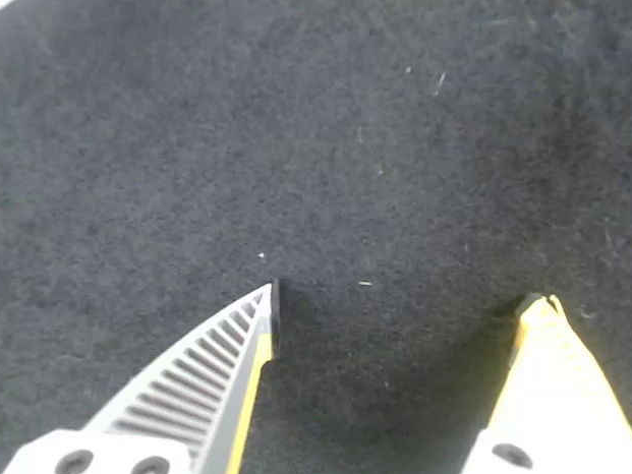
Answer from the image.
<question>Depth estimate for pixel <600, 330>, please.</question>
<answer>Approximately 125 mm.</answer>
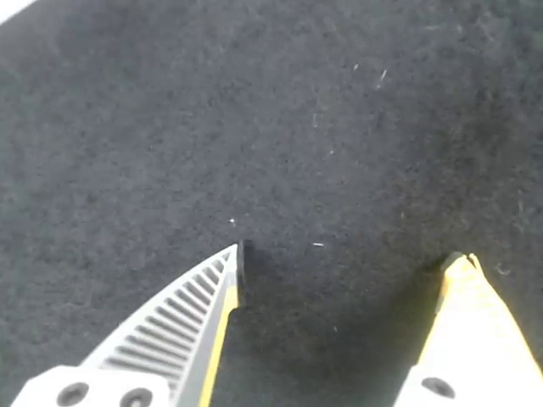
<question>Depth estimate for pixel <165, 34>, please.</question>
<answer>Approximately 102 mm.</answer>
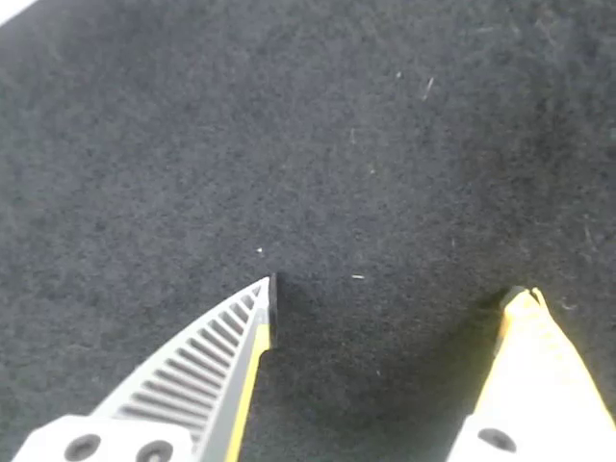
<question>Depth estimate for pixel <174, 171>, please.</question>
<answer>Approximately 110 mm.</answer>
